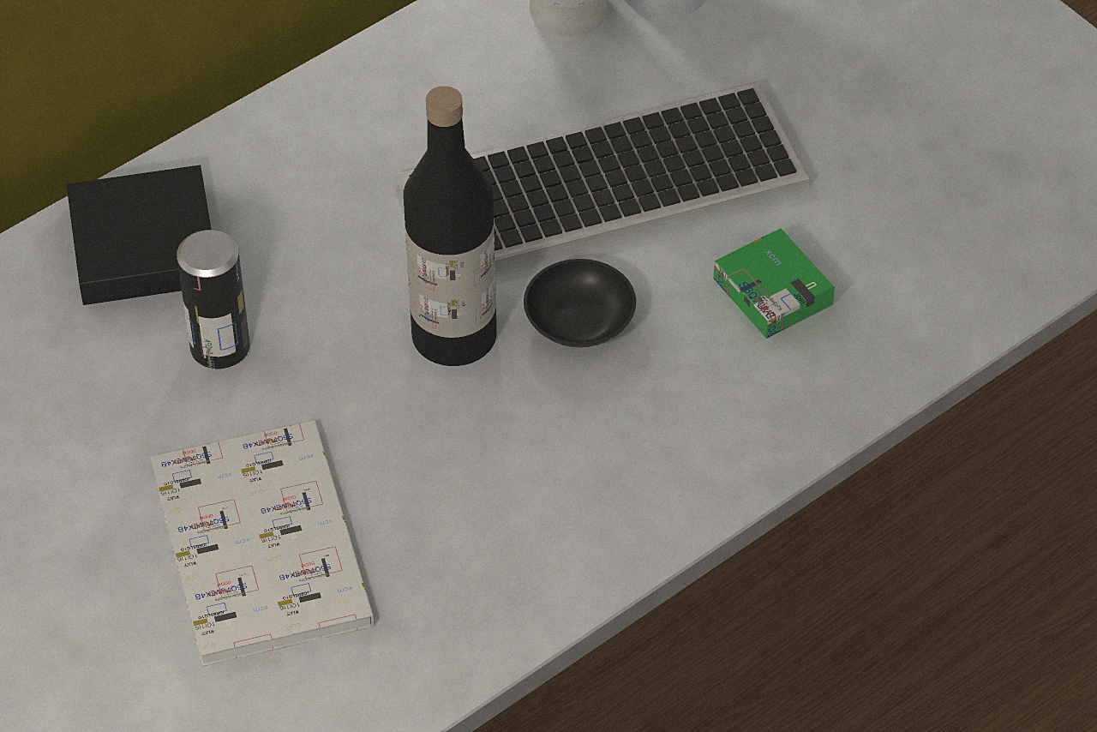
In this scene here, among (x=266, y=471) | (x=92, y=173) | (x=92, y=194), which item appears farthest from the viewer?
(x=92, y=173)

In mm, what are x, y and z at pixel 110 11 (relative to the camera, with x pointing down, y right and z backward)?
(-359, -444, -3266)

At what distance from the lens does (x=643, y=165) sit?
2977 millimetres

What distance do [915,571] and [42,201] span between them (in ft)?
3.51

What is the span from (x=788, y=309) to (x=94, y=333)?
0.62 metres

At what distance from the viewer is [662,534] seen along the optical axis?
2.73 m

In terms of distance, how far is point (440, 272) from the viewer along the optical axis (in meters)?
2.75

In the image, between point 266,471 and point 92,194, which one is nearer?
point 266,471

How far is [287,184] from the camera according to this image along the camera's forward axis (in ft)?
9.79

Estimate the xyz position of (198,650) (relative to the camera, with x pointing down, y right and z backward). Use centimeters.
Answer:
(23.4, -28.9, -265.8)

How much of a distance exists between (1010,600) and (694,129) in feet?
2.92

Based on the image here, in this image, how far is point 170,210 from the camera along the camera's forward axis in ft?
9.59

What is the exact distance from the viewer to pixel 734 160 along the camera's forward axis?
2.98 m

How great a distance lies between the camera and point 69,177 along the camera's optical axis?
11.116 ft

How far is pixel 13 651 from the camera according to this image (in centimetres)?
265.9

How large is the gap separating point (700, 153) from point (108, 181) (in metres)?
0.55

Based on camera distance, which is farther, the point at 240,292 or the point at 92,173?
the point at 92,173

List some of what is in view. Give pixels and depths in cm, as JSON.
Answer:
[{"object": "box", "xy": [134, 231], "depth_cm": 290.7}, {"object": "can", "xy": [213, 299], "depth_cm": 276.6}]
